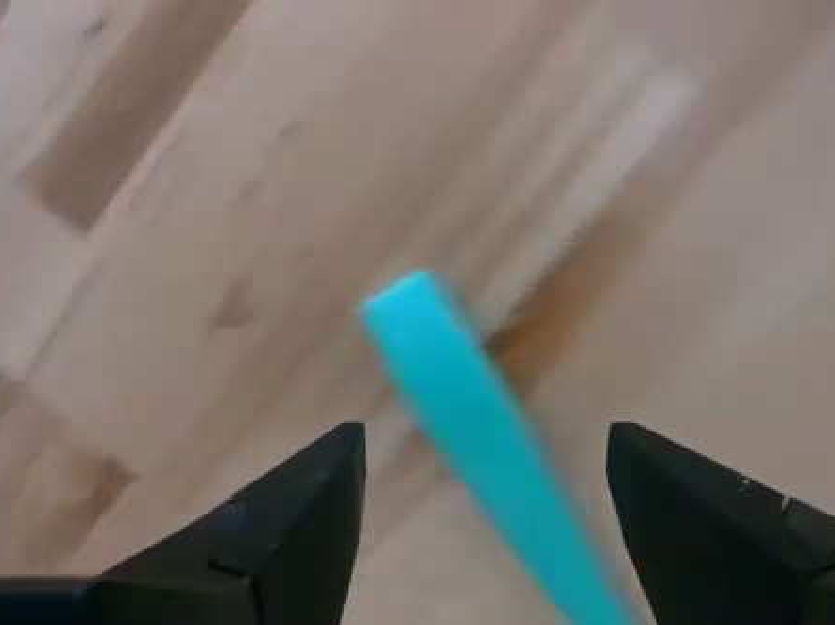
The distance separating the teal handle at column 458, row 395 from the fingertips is 0.029 metres.
